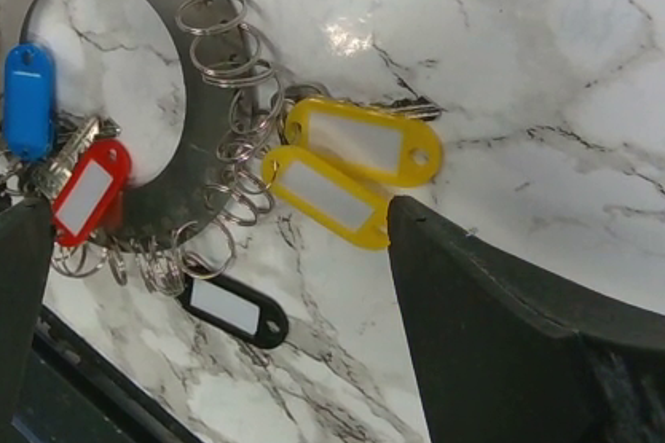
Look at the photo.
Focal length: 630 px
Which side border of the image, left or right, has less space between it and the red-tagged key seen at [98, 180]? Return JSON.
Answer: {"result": "left"}
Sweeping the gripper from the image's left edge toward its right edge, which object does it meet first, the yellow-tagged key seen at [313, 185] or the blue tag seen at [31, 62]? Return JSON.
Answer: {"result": "the blue tag"}
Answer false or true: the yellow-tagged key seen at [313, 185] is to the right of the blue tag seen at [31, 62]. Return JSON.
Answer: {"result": "true"}
